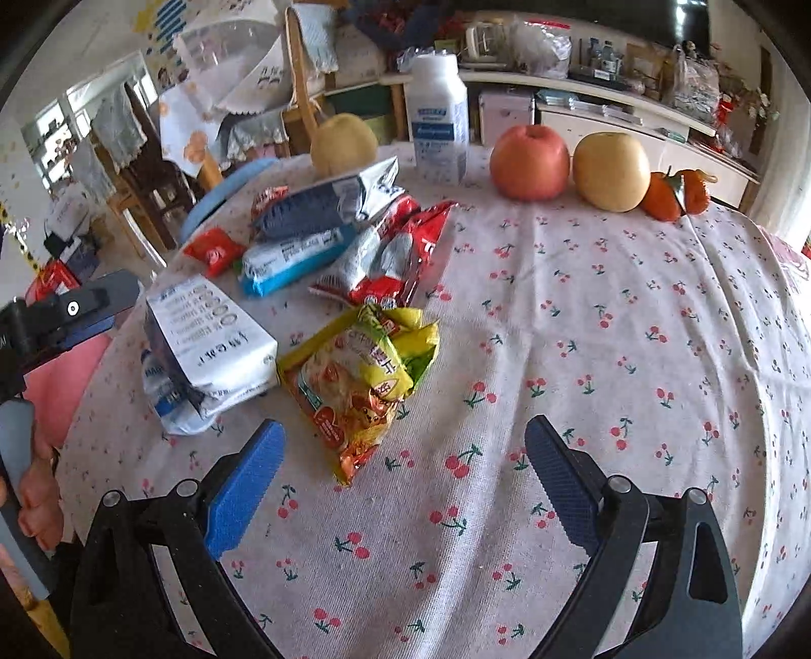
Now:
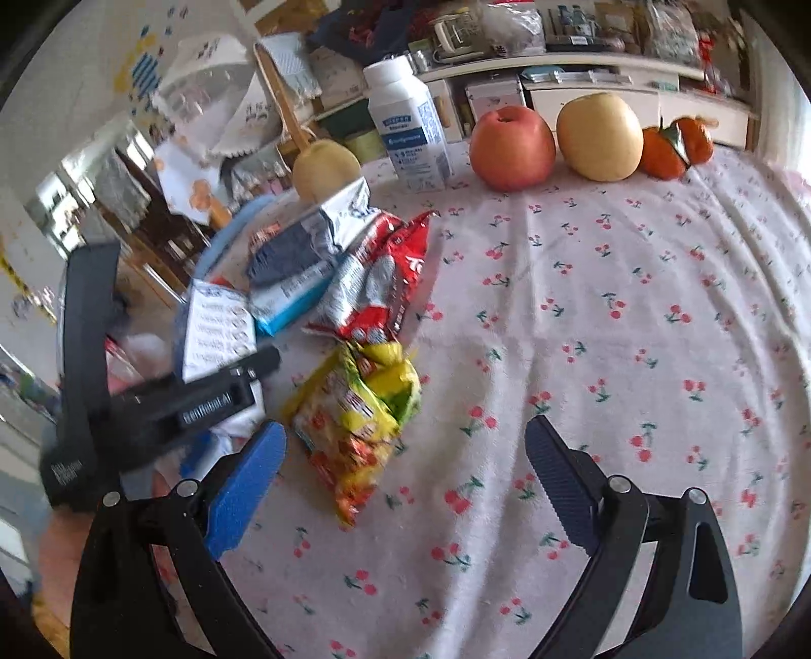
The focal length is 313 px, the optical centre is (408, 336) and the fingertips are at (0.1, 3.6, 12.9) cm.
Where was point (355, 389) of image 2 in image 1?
[380, 344]
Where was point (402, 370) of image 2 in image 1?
[429, 333]
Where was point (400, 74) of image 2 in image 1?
[446, 70]
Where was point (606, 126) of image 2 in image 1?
[620, 163]
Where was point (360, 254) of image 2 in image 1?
[379, 227]
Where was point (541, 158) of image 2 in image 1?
[556, 178]
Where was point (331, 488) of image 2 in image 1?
[334, 445]
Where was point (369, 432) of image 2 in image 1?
[387, 389]
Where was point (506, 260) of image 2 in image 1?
[512, 261]
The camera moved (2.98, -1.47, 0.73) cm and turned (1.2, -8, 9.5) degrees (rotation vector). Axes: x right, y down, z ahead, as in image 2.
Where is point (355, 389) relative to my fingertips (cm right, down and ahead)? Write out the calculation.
Same point in image 1: (380, 344)
Lens distortion: small
Corrected for the turn = (380, 344) rotated by (-1.2, 8, -9.5) degrees = (426, 351)
Shift in x = 426 - 355 = 71 px
Pixels from centre = 426 - 408 = 18 px
Depth = (focal length · move right - pixels from centre · move ahead) / shift = (313 · 2.98 - 18 · 0.73) / 71 = (932.74 - 13.14) / 71 = 919.6 / 71 = 13.0 cm
Right of the camera = (x - centre x) · depth / focal length = (355 - 408) · 13.0 / 313 = -2.2 cm
Down from the camera = (y - centre y) · depth / focal length = (389 - 336) · 13.0 / 313 = 2.2 cm
Offset = (right, down, depth) - fingertips = (-2.2, 2.2, 13.0) - (0.1, 3.6, 12.9) = (-2.3, -1.4, 0.1) cm
Between the fingers? maybe
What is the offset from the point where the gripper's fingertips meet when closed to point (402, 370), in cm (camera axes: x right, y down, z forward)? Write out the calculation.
Same point in image 1: (429, 333)
Lens distortion: small
Corrected for the turn = (429, 333) rotated by (-1.2, 8, -9.5) degrees = (473, 332)
Shift in x = 473 - 402 = 71 px
Pixels from centre = 473 - 408 = 65 px
Depth = (focal length · move right - pixels from centre · move ahead) / shift = (313 · 2.98 - 65 · 0.73) / 71 = (932.74 - 47.45) / 71 = 885.29 / 71 = 12.5 cm
Right of the camera = (x - centre x) · depth / focal length = (402 - 408) · 12.5 / 313 = -0.2 cm
Down from the camera = (y - centre y) · depth / focal length = (370 - 336) · 12.5 / 313 = 1.4 cm
Offset = (right, down, depth) - fingertips = (-0.2, 1.4, 12.5) - (0.1, 3.6, 12.9) = (-0.3, -2.2, -0.4) cm
Between the fingers? no
